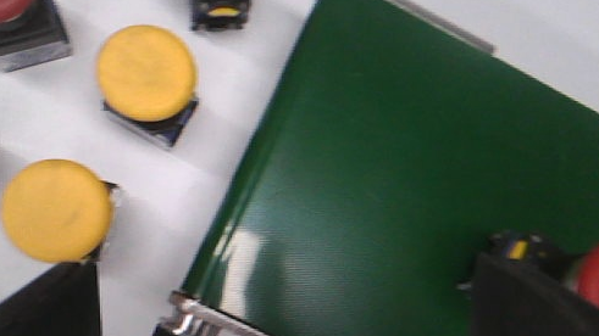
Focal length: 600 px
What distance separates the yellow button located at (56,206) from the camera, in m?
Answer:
~0.220 m
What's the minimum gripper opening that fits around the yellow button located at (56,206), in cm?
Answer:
~3.9 cm
